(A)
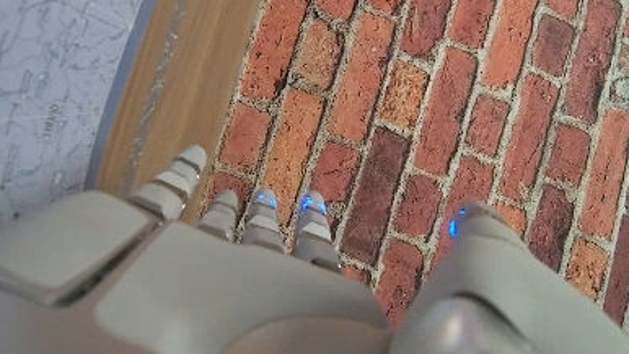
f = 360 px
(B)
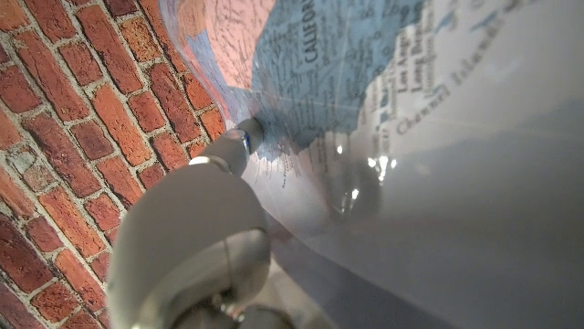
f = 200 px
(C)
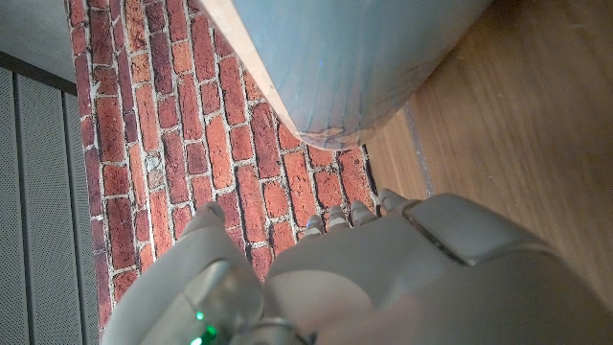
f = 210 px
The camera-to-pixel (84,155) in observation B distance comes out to 49.4cm.
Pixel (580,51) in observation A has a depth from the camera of 58.0cm.
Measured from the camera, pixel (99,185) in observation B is 50.9cm away.
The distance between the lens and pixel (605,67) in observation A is 58.5cm.
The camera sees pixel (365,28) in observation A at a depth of 54.2cm.
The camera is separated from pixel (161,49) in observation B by 51.2cm.
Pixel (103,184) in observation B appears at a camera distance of 51.1cm.
